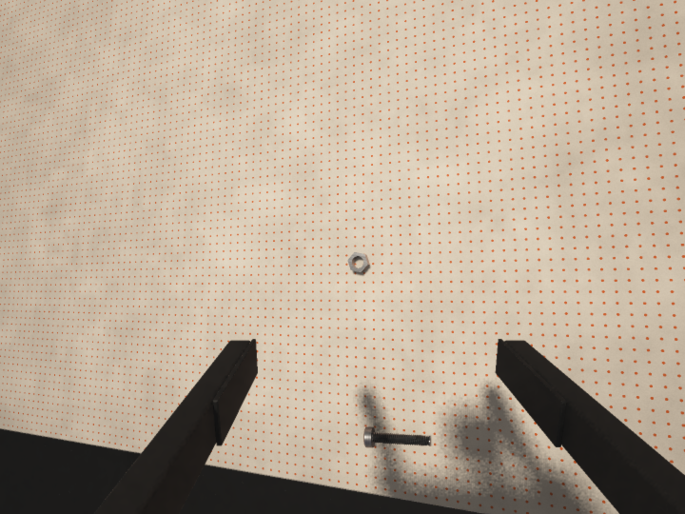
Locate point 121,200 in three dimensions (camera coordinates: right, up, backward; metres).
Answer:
(-0.251, 0.064, -0.393)

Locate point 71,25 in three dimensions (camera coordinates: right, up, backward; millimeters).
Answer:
(-345, 295, -441)

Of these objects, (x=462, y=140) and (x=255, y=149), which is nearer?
(x=462, y=140)

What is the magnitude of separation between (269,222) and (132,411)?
0.817ft

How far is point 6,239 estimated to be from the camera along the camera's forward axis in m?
0.446

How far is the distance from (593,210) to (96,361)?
0.499 metres

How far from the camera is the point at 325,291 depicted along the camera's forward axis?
1.023 feet

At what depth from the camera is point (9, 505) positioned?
1.617m

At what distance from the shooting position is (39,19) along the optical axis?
46.1 centimetres

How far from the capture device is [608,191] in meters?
0.254

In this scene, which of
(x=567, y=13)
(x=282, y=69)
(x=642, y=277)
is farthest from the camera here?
(x=282, y=69)

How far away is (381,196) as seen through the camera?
0.997 ft

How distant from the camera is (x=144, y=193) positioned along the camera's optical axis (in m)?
0.384

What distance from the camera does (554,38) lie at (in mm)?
273

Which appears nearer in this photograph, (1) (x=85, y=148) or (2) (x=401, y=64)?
(2) (x=401, y=64)

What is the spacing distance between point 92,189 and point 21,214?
122 mm

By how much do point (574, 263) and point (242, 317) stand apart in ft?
0.935
